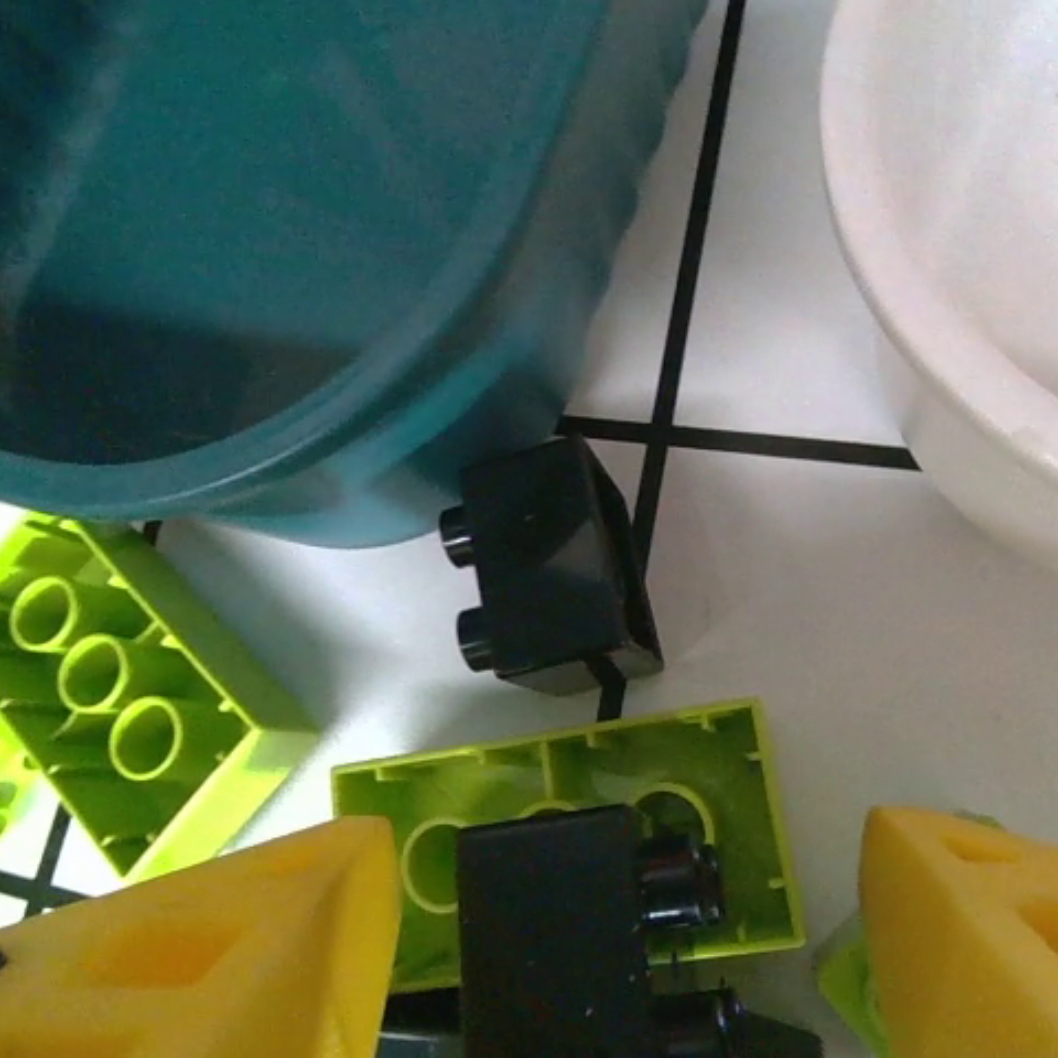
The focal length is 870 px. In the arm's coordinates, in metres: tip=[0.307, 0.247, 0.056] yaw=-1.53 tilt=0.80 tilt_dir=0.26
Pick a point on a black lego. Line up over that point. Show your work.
Black lego: at (563, 904)
Where the gripper would land: (624, 859)
Gap right in the picture ≈ -0.005 m
Gap up in the picture ≈ -0.004 m
Picture right, in the arm's axes = (cos(yaw), sin(yaw)) = (cos(-1.53), sin(-1.53)) = (0.041, -0.999)
Picture up, in the arm's axes = (-sin(yaw), cos(yaw)) = (0.999, 0.041)
Move = gap right × picture right + gap up × picture up = -0.005 × (0.041, -0.999) + (-0.004) × (0.999, 0.041) = (-0.004, 0.005) m
Target = tip + move = (0.307, 0.247) + (-0.004, 0.005) = (0.303, 0.252) m
Length of the move = √((-0.004)² + 0.005²) = 0.006 m
Already lined up (within 0.02 m)? 0.006 < 0.02, so yes
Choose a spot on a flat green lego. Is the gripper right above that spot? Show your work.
Flat green lego: at (739, 847)
Where the gripper would land: (624, 859)
Gap right in the picture ≈ 0.010 m
Gap up in the picture ≈ 0.001 m
Picture right, in the arm's axes = (cos(yaw), sin(yaw)) = (cos(-1.53), sin(-1.53)) = (0.041, -0.999)
Picture up, in the arm's axes = (-sin(yaw), cos(yaw)) = (0.999, 0.041)
Move = gap right × picture right + gap up × picture up = 0.010 × (0.041, -0.999) + 0.001 × (0.999, 0.041) = (0.001, -0.010) m
Target = tip + move = (0.307, 0.247) + (0.001, -0.010) = (0.308, 0.237) m
Length of the move = √(0.001² + (-0.010)²) = 0.010 m
Lined up (within 0.02 m)? 0.010 < 0.02, so yes
